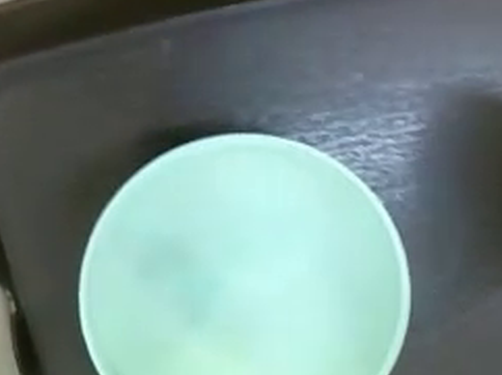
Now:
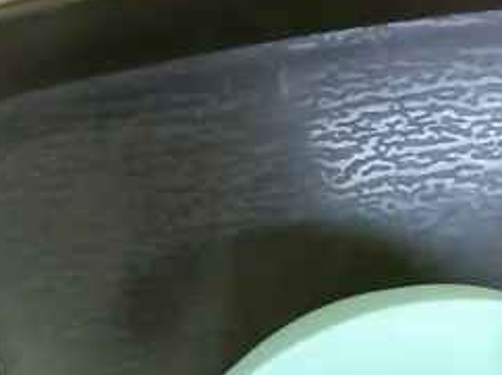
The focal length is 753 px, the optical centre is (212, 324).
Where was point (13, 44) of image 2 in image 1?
[9, 31]
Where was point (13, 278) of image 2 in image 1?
[9, 171]
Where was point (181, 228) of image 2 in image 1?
[110, 137]
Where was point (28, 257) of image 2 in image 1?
[18, 157]
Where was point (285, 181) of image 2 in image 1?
[171, 105]
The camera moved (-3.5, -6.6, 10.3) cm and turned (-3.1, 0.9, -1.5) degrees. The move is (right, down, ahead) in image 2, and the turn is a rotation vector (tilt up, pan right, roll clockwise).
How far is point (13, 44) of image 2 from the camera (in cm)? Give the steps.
Same point in image 1: (9, 31)
Lens distortion: too large to triangulate
Depth ≈ 15.6 cm
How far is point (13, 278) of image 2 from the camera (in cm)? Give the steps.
Same point in image 1: (9, 171)
Lens distortion: too large to triangulate
Depth ≈ 17.6 cm
